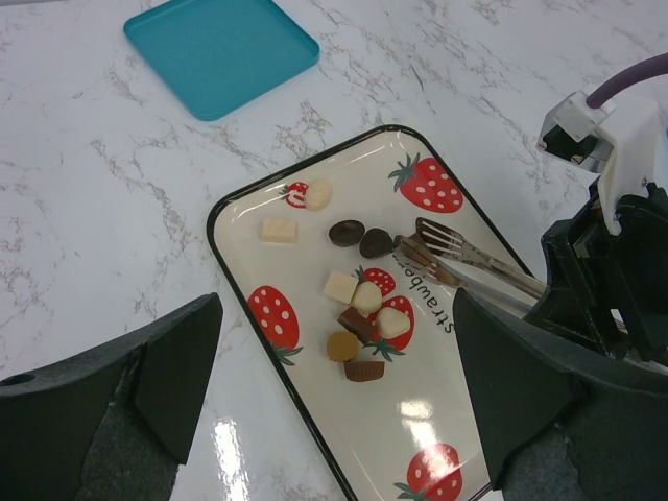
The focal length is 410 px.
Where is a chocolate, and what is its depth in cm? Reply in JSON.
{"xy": [347, 234], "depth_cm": 40.6}
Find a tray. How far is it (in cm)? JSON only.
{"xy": [392, 435], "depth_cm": 35.8}
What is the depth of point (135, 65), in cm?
48.9
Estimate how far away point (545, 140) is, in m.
0.23
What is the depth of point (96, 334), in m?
0.37
